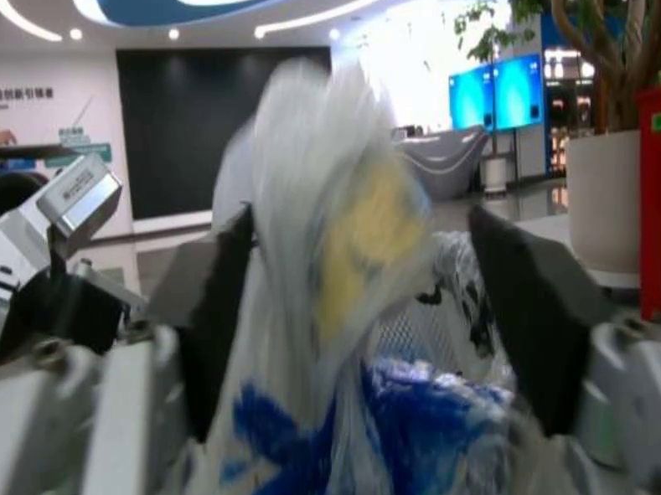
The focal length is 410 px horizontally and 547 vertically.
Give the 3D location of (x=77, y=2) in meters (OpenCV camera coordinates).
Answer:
(-3.164, -2.292, 4.935)

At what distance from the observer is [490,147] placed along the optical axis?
6027 millimetres

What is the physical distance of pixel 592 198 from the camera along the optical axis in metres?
1.386

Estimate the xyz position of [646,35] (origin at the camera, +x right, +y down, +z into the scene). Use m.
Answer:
(1.048, -0.528, 1.311)

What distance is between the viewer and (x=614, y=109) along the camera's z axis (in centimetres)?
141.5

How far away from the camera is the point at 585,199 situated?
1.411 m

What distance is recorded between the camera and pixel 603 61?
1412 millimetres

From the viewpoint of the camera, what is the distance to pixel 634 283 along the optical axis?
1329 mm

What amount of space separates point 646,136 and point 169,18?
5.739m

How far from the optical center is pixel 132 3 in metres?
5.098

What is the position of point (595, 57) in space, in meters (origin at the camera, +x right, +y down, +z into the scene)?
(0.948, -0.512, 1.418)

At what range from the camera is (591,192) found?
4.550 feet

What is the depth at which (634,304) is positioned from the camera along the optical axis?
1.347 metres

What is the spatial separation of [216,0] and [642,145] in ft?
17.230
